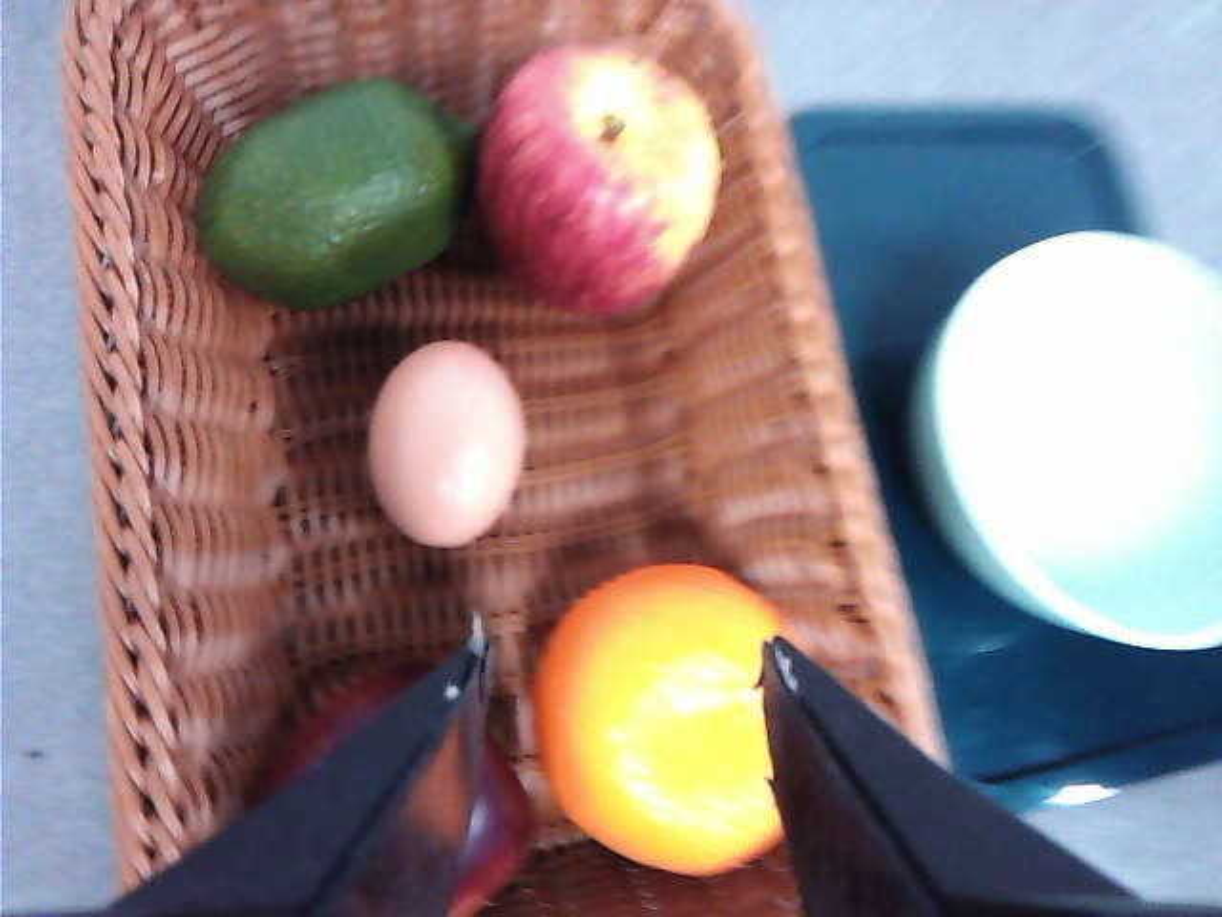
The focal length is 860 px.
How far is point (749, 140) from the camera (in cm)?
27.1
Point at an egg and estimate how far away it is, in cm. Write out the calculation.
Location: (447, 428)
Edge pixels: (446, 341), (446, 547)
Span in pixels = 547 - 341 = 206 px
Physical span ~ 5.9 cm
Depth = focal length * physical span / span in pixels = 860 * 5.9 / 206 = 24.6 cm
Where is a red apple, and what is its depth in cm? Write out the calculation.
Location: (600, 161)
Edge pixels: (586, 309), (611, 47)
Span in pixels = sqrt((611 - 586)**2 + (309 - 47)**2) = 263 px
Physical span ~ 7.6 cm
Depth = focal length * physical span / span in pixels = 860 * 7.6 / 263 = 24.9 cm
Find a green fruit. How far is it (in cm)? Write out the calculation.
Location: (337, 195)
Edge pixels: (212, 257), (466, 129)
Span in pixels = sqrt((466 - 212)**2 + (257 - 129)**2) = 284 px
Physical span ~ 8.0 cm
Depth = focal length * physical span / span in pixels = 860 * 8.0 / 284 = 24.2 cm
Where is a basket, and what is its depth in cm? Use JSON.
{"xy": [694, 421], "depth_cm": 29.3}
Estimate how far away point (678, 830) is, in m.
0.214
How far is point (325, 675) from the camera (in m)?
0.254
